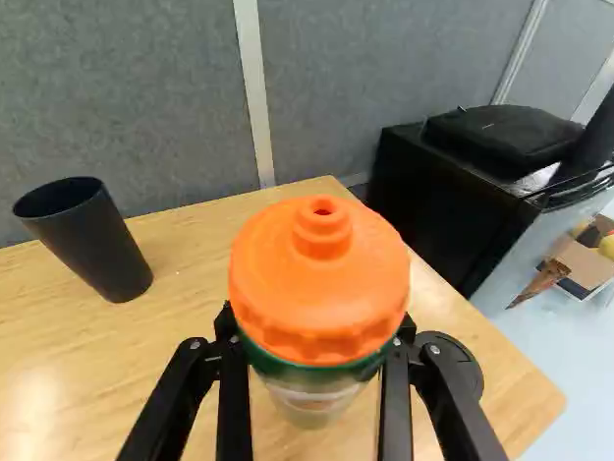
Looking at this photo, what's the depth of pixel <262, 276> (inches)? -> It's 3in away.
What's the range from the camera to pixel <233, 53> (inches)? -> The depth is 18in.
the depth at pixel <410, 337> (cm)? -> Close to 13cm.
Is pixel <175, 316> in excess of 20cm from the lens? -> Yes
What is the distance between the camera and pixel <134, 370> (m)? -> Roughly 0.28m.
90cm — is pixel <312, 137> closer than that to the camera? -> Yes
